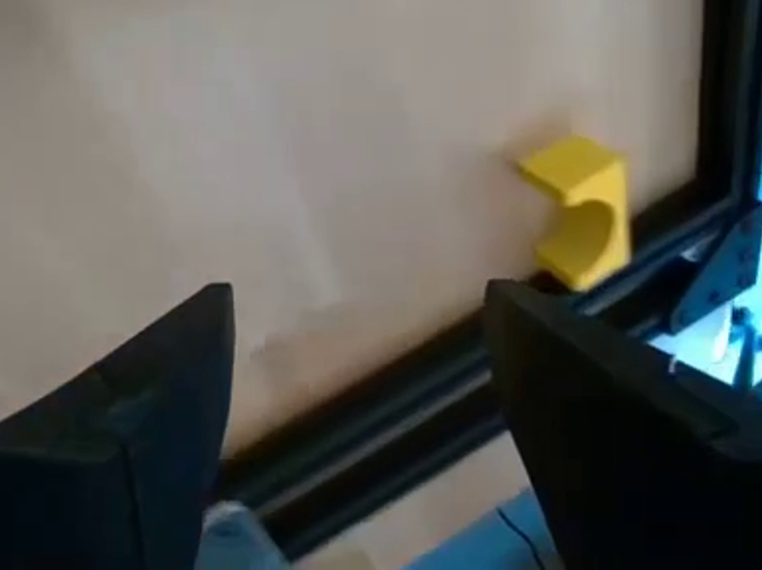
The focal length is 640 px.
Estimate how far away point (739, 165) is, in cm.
32.1
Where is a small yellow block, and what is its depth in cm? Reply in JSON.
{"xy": [576, 171], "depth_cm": 27.3}
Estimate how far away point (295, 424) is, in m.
0.304
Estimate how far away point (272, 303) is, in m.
0.264
